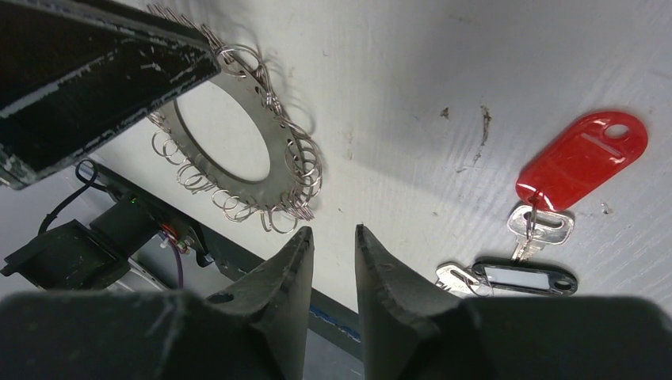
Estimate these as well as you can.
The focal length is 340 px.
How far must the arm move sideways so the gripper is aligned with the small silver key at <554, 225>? 9.7 cm to the right
